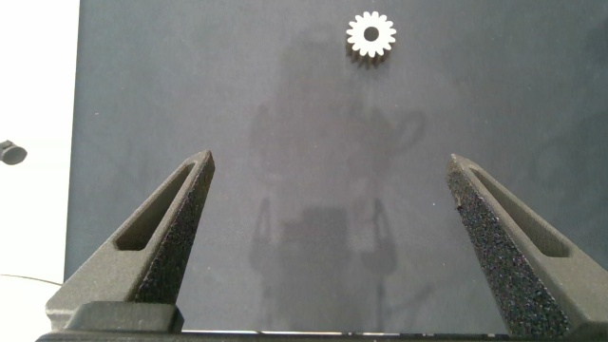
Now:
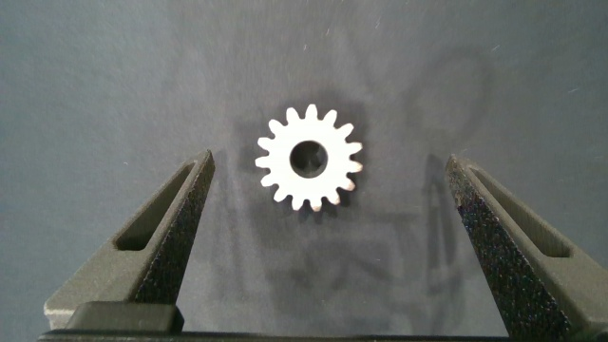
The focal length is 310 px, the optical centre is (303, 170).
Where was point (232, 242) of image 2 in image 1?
[321, 85]
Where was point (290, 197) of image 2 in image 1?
[355, 66]
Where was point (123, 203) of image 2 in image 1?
[270, 58]
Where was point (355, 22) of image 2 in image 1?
out of view
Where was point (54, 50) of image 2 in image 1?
out of view
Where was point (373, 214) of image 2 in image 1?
[397, 81]
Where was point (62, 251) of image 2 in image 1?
[232, 77]
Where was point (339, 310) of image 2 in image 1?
[372, 131]
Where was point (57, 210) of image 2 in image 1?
[236, 56]
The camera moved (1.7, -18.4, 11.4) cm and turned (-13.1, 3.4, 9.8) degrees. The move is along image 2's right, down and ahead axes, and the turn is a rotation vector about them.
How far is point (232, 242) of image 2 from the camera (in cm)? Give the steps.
In image 1: (321, 85)
Lens distortion: small
With the camera's turn undone = (321, 85) rotated by (13.1, -3.4, -9.8) degrees = (281, 2)
Parallax in y = 2 − 242 = -240 px
Pixels from centre = 2 − 170 = -168 px
Depth = (focal length × move down − pixels from centre × move ahead) / parallax = (310 × (-18.4) − (-168) × 11.4) / (-240) = (-5704 − (-1915.2)) / (-240) = -3788.8 / (-240) = 15.8 cm
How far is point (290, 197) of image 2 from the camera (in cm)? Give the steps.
In image 1: (355, 66)
Lens distortion: small
With the camera's turn undone = (355, 66) rotated by (13.1, -3.4, -9.8) degrees = (314, -27)
Parallax in y = -27 − 197 = -224 px
Pixels from centre = -27 − 170 = -197 px
Depth = (focal length × move down − pixels from centre × move ahead) / parallax = (310 × (-18.4) − (-197) × 11.4) / (-224) = (-5704 − (-2245.8)) / (-224) = -3458.2 / (-224) = 15.4 cm
